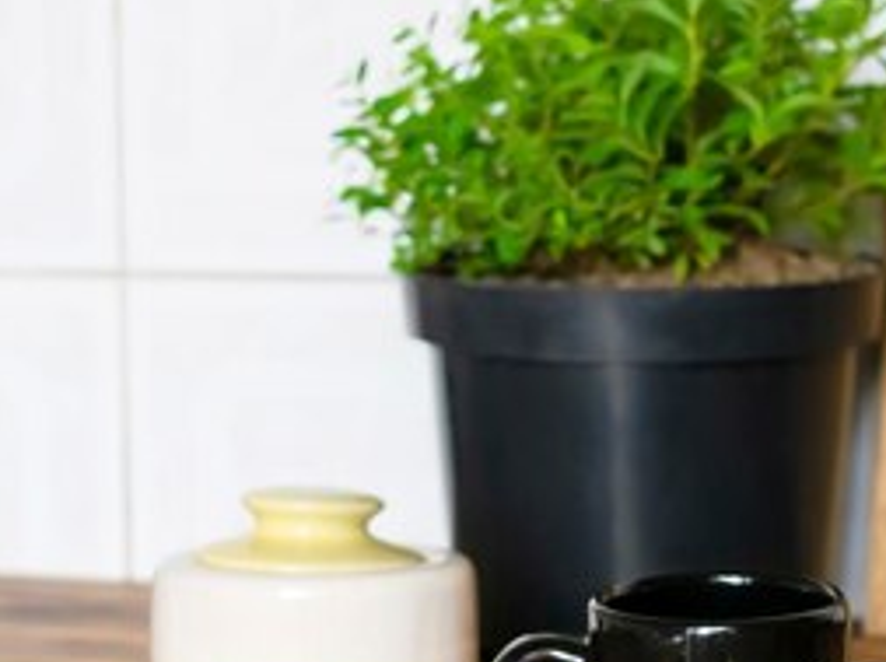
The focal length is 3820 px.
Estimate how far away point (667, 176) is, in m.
1.418
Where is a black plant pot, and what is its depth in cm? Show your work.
Location: (642, 432)
Endpoints: (453, 471), (852, 390)
Apparent size = sqrt((852 - 453)**2 + (471 - 390)**2) = 407 px
Actual size ~ 15.2 cm
Distance from the camera = focal length * actual size / apparent size = 3820 * 15.2 / 407 = 142.7 cm
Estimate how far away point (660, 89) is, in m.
1.406
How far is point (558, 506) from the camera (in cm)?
142.5
